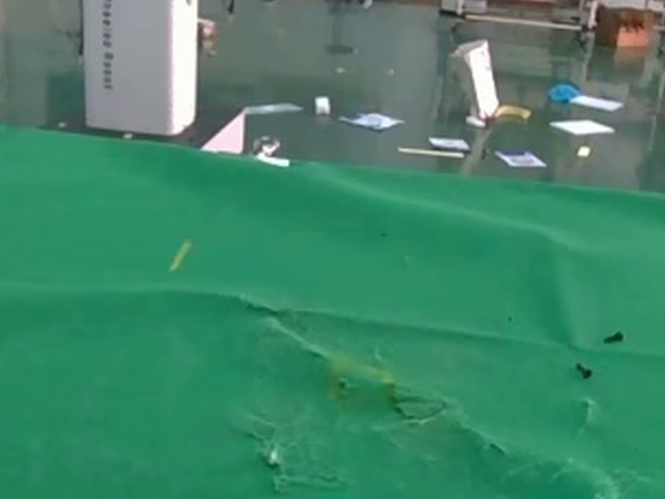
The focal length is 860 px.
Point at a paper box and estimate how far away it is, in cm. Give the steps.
Location: (624, 29)
Edges: (598, 27), (652, 27)
Size in pixels = 652 - 598 = 54 px
Physical size ~ 41.2 cm
Depth = focal length * physical size / size in pixels = 860 * 41.2 / 54 = 656.1 cm
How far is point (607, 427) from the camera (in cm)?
46.0
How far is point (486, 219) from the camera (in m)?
0.725
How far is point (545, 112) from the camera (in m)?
4.367
